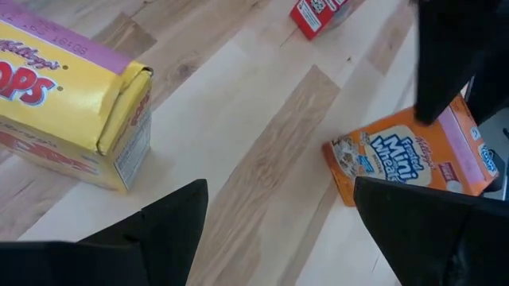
How far are the fingers' ends from the box @ [435, 156]?

14cm in a straight line.

